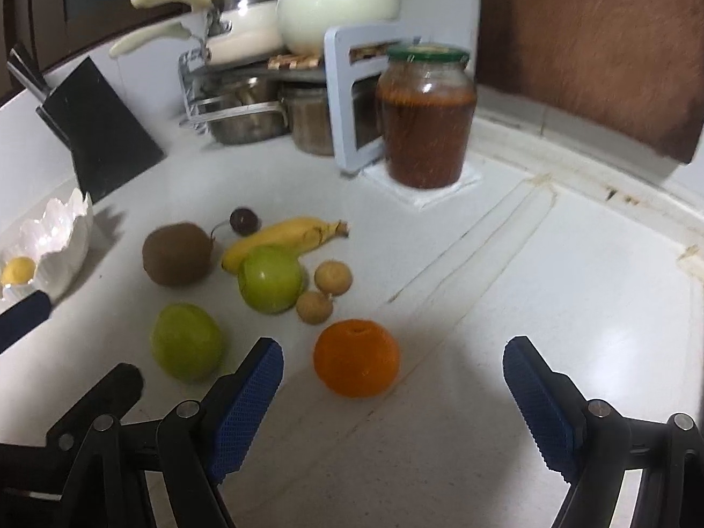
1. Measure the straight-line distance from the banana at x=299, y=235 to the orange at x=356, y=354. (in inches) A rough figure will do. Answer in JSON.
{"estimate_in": 5}
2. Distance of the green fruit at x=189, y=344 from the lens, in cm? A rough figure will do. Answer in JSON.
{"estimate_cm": 17}
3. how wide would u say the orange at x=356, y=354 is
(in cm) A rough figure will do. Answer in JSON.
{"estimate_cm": 5}
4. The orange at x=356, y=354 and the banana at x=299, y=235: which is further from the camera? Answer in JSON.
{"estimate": "banana"}
